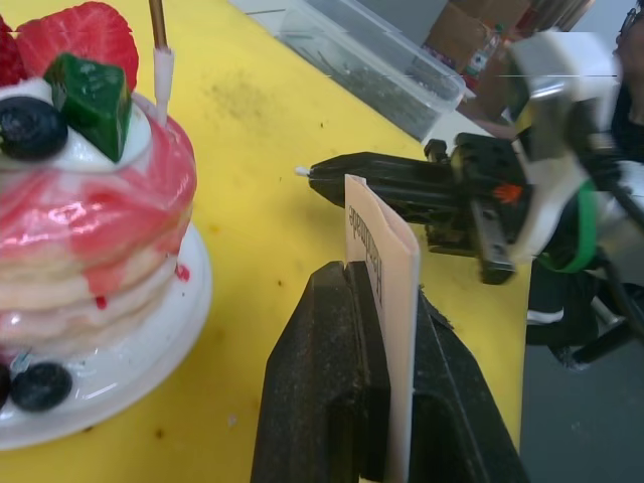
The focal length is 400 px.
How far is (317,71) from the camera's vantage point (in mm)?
404

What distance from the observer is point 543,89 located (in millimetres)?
145

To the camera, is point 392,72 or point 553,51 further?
point 392,72

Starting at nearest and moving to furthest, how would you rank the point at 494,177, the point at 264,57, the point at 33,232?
the point at 33,232
the point at 494,177
the point at 264,57

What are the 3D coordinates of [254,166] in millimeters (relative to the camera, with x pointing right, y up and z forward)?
(-43, 47, 251)

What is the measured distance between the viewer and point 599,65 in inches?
5.56

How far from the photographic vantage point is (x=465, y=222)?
0.196 meters

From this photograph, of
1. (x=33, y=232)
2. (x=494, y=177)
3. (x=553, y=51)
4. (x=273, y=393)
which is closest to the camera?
(x=273, y=393)

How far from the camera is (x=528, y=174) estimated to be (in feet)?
0.598

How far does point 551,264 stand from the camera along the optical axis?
0.209m

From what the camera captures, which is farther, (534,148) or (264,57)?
(264,57)

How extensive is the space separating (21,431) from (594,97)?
0.210 m

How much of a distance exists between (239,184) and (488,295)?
0.182 metres

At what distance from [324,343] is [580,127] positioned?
0.452 feet

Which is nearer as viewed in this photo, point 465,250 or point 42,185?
point 42,185

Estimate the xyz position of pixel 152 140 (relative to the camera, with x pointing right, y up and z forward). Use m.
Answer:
(-0.051, 0.030, 0.119)

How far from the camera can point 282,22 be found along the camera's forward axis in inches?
16.34

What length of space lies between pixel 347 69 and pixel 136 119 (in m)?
0.336

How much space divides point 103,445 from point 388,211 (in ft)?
0.395

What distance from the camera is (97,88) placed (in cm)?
9.6

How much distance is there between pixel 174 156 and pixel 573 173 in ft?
0.520

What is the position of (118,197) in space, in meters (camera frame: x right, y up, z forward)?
(-0.053, 0.011, 0.103)

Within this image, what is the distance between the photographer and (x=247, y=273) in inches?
7.56
